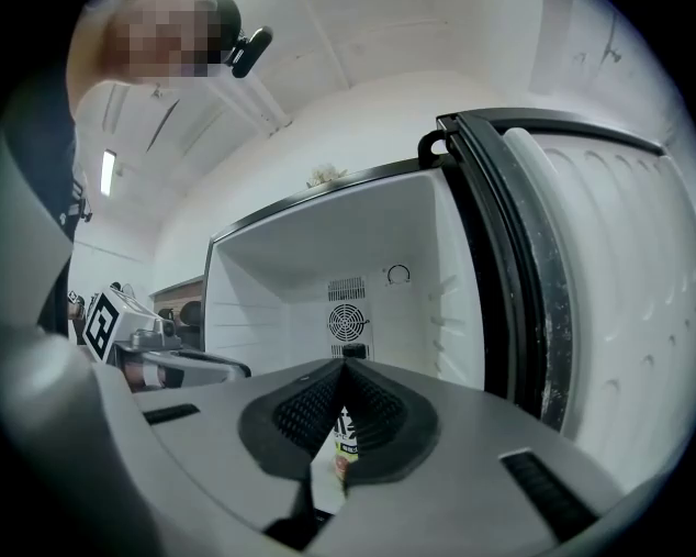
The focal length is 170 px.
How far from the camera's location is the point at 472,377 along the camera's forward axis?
0.11 metres

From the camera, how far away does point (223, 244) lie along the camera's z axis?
0.26m

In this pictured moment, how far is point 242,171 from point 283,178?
731 mm

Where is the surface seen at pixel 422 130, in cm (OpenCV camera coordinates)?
(41.4, -83.0, 69.2)

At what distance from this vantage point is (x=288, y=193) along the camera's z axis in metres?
0.94

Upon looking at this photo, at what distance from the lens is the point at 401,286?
33.8 centimetres

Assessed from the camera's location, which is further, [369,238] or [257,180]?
[257,180]

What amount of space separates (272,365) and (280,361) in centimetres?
2.6

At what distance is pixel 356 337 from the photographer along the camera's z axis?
35.2 cm

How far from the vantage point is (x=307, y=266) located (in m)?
0.37

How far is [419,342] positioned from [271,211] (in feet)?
1.14

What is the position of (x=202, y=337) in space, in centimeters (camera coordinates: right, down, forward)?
(-25.9, 10.7, 23.2)

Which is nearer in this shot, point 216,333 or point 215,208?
point 216,333

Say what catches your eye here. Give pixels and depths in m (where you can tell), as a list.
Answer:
- bottle (347, 448)
- fan grille (347, 322): 0.364 m

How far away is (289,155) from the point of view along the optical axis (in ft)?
3.42

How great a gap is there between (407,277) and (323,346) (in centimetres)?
25.0

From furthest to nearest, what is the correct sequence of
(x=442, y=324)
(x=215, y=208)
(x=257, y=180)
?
1. (x=215, y=208)
2. (x=257, y=180)
3. (x=442, y=324)

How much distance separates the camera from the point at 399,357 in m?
0.31
